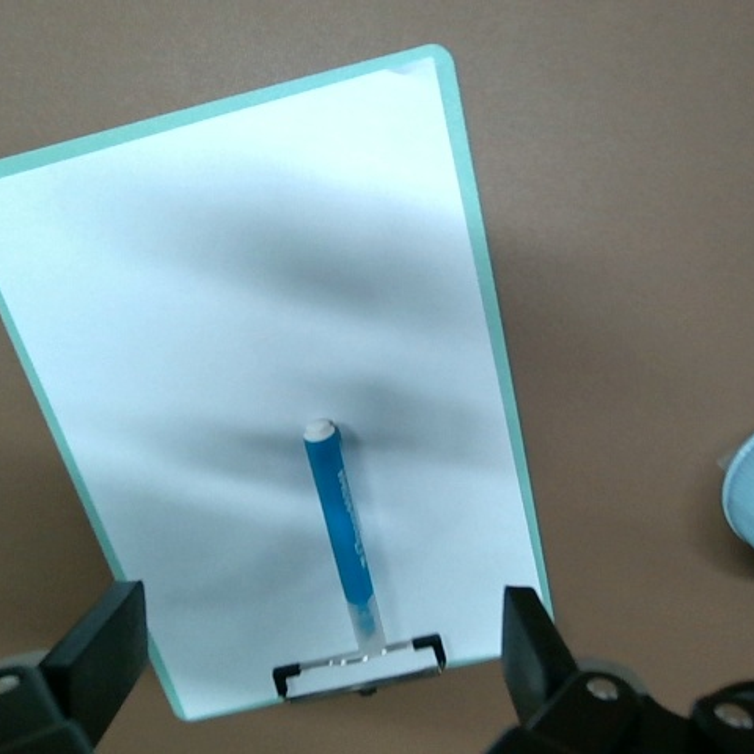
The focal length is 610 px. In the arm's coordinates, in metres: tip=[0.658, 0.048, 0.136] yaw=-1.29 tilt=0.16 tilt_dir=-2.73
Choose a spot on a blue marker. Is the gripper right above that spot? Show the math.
Blue marker: at (322, 439)
Where the gripper would land: (338, 430)
Error right in the picture: about -0.007 m
Error up in the picture: about -0.001 m
Picture right, in the arm's axes = (cos(yaw), sin(yaw)) = (cos(-1.29), sin(-1.29)) = (0.277, -0.961)
Picture up, in the arm's axes = (-sin(yaw), cos(yaw)) = (0.961, 0.277)
Move = error right * picture right + error up * picture up = -0.007 * (0.277, -0.961) + (-0.001) * (0.961, 0.277) = (-0.003, 0.006) m
Target = tip + move = (0.658, 0.048) + (-0.003, 0.006) = (0.655, 0.054) m
Length of the move = sqrt((-0.003)^2 + 0.006^2) = 0.007 m
Lined up (within 0.02 m)? 0.007 < 0.02, so yes
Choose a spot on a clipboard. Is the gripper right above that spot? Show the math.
Clipboard: at (225, 274)
Where the gripper would land: (338, 430)
Error right in the picture: about -0.049 m
Error up in the picture: about 0.075 m
Picture right, in the arm's axes = (cos(yaw), sin(yaw)) = (cos(-1.29), sin(-1.29)) = (0.277, -0.961)
Picture up, in the arm's axes = (-sin(yaw), cos(yaw)) = (0.961, 0.277)
Move = error right * picture right + error up * picture up = -0.049 * (0.277, -0.961) + 0.075 * (0.961, 0.277) = (0.059, 0.068) m
Target = tip + move = (0.658, 0.048) + (0.059, 0.068) = (0.717, 0.116) m
Length of the move = sqrt(0.059^2 + 0.068^2) = 0.090 m
Lined up (within 0.02 m)? 0.090 >= 0.02, so no
